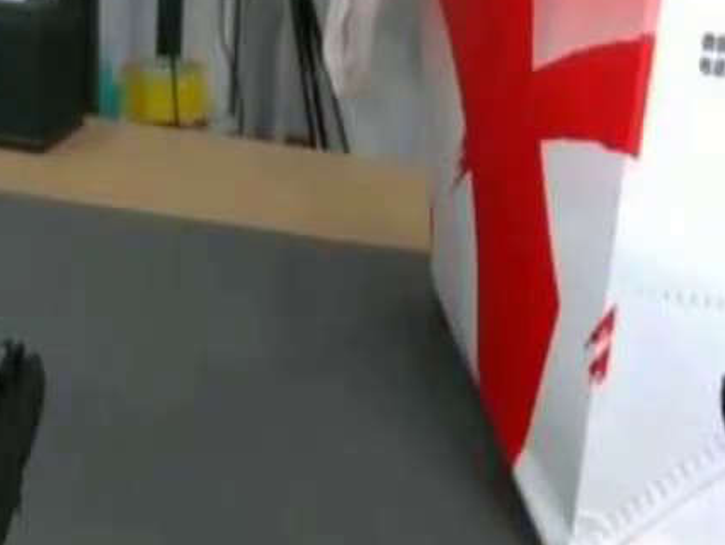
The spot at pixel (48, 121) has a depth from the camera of 754 millimetres.
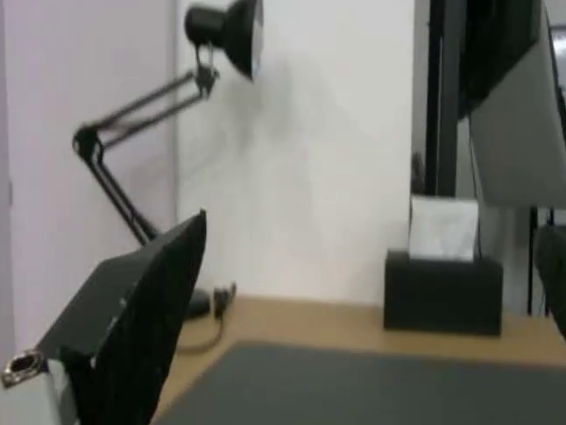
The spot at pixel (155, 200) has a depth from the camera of 990 millimetres.
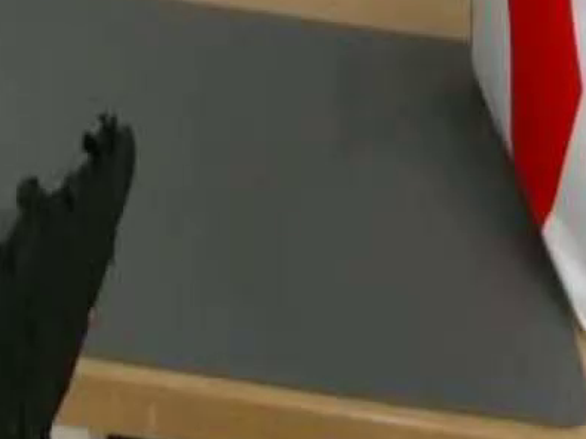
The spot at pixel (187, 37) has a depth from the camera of 588 millimetres.
